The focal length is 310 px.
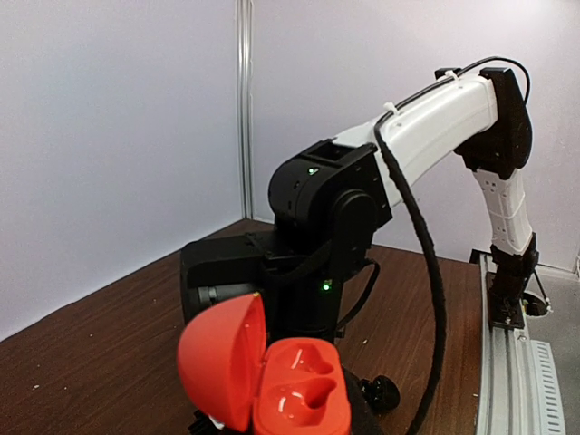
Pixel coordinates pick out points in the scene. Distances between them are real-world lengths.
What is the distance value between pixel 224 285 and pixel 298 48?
0.799 meters

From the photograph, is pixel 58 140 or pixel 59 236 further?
pixel 59 236

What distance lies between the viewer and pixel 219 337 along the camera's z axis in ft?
0.204

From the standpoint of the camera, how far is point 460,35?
551mm

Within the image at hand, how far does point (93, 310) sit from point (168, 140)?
440 mm

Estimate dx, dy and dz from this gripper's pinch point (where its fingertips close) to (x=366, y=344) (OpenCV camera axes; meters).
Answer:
(0.102, 0.124, 0.333)

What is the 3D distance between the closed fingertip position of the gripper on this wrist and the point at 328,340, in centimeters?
14.7

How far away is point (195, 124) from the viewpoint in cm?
76.3

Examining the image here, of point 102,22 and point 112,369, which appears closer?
point 112,369

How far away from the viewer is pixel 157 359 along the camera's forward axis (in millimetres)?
385

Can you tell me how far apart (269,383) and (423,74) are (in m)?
0.761

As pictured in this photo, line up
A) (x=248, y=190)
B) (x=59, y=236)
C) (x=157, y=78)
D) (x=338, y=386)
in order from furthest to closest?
(x=248, y=190)
(x=157, y=78)
(x=59, y=236)
(x=338, y=386)

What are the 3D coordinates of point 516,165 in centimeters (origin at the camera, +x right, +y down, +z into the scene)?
(24.8, -7.0, 28.1)

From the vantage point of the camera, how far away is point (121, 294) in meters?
0.536

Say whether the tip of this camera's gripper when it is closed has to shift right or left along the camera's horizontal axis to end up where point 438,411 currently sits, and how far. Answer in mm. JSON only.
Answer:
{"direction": "right", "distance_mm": 169}

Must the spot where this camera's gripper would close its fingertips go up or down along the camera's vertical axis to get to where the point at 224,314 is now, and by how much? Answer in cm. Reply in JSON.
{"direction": "up", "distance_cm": 3.1}

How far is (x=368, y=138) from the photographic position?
21.2 centimetres

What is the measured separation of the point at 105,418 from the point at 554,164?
956 millimetres

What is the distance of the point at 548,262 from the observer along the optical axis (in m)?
0.593

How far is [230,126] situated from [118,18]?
473mm

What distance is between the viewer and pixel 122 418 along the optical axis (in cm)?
27.9

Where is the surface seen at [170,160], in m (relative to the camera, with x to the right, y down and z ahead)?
(-0.322, -0.166, 0.713)

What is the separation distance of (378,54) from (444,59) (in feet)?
0.553

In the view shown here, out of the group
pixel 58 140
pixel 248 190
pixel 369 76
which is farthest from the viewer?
pixel 248 190

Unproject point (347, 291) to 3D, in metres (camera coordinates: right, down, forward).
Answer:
(0.094, 0.123, 0.565)

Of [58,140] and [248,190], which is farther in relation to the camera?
[248,190]

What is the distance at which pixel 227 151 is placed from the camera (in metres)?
0.897
